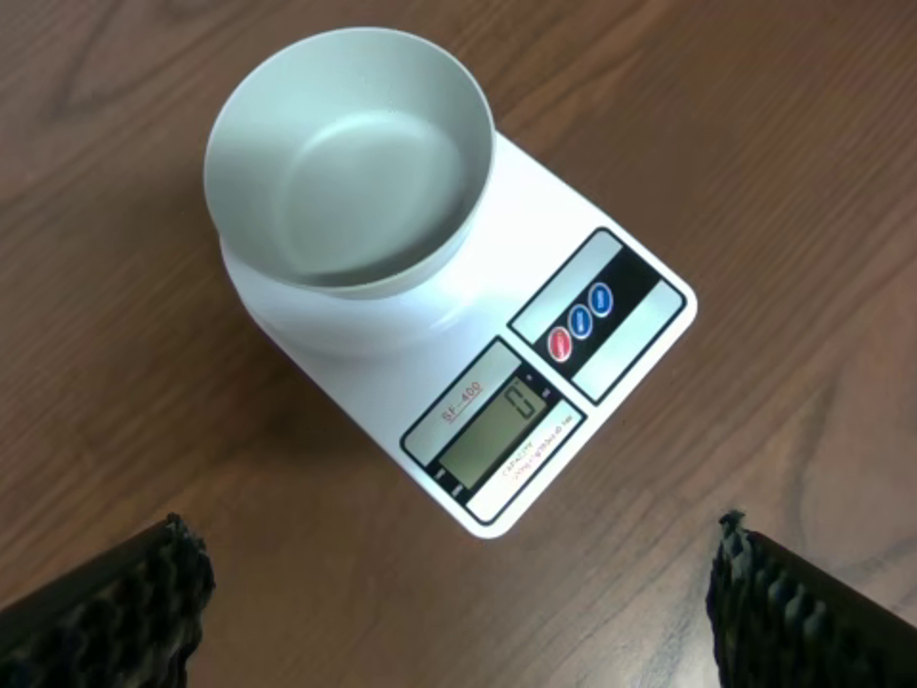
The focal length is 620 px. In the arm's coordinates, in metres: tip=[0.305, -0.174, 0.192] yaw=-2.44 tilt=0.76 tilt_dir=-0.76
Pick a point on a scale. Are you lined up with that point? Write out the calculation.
Scale: at (482, 365)
Spot straight below the gripper: (505, 543)
Gap right in the image ~ -0.009 m
Gap up in the image ~ 0.078 m
Image right, in the arm's axes = (cos(yaw), sin(yaw)) = (cos(-2.44), sin(-2.44)) = (-0.764, -0.645)
Image up, in the arm's axes = (-sin(yaw), cos(yaw)) = (0.645, -0.764)
Move = gap right * image right + gap up * image up = -0.009 * (-0.764, -0.645) + 0.078 * (0.645, -0.764) = (0.057, -0.054) m
New position = tip + move = (0.305, -0.174) + (0.057, -0.054) = (0.362, -0.228) m
Length of the move = sqrt(0.057**2 + (-0.054)**2) = 0.079 m
Lined up (within 0.02 m)? 0.079 >= 0.02, so no
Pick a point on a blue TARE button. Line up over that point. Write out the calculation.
Blue TARE button: at (600, 293)
Spot straight below the gripper: (505, 543)
Gap right in the image ~ 0.047 m
Gap up in the image ~ 0.112 m
Image right, in the arm's axes = (cos(yaw), sin(yaw)) = (cos(-2.44), sin(-2.44)) = (-0.764, -0.645)
Image up, in the arm's axes = (-sin(yaw), cos(yaw)) = (0.645, -0.764)
Move = gap right * image right + gap up * image up = 0.047 * (-0.764, -0.645) + 0.112 * (0.645, -0.764) = (0.036, -0.116) m
New position = tip + move = (0.305, -0.174) + (0.036, -0.116) = (0.341, -0.290) m
Length of the move = sqrt(0.036**2 + (-0.116)**2) = 0.121 m
Lined up before moving (within 0.02 m)? 0.121 >= 0.02, so no
